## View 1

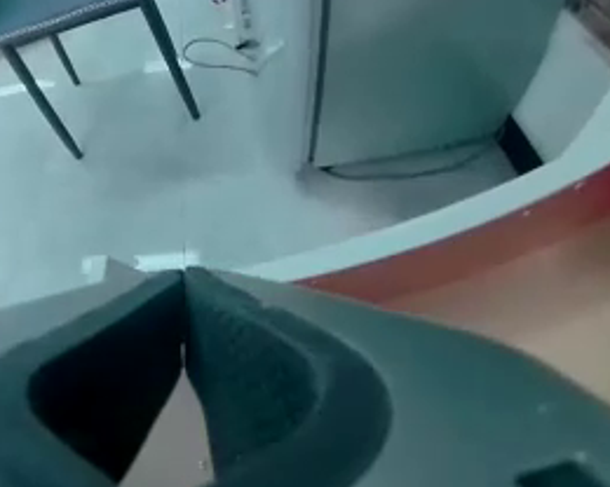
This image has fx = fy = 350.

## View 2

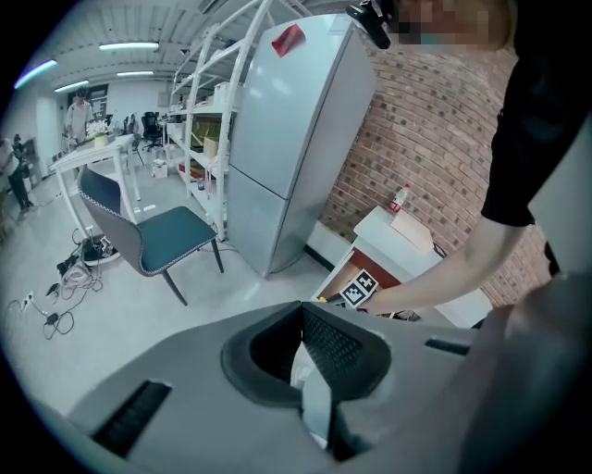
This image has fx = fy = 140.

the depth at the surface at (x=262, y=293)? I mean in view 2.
956 millimetres.
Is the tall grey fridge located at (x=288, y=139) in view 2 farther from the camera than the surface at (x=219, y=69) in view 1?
Nope.
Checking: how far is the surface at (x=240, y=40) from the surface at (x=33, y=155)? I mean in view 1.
740 millimetres.
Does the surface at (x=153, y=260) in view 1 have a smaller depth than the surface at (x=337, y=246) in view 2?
Yep.
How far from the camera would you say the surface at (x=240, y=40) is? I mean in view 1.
972 millimetres.
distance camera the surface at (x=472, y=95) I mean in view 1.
704 millimetres.
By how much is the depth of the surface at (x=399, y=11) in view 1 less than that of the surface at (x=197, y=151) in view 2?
596 millimetres.
